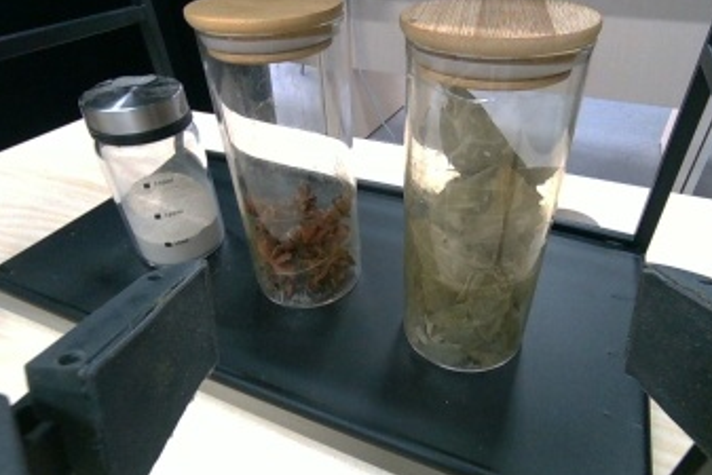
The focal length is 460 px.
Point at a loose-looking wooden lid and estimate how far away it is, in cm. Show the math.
Position in the image: (474, 28)
Endpoints: (402, 27), (598, 27)
Apparent size = 598 - 402 = 196 px
True size ~ 6.1 cm
Depth = focal length * true size / apparent size = 460 * 6.1 / 196 = 14.3 cm
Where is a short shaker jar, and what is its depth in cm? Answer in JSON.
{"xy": [134, 108], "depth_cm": 23.8}
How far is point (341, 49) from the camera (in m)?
0.206
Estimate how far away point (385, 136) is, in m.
2.001
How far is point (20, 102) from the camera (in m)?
0.951
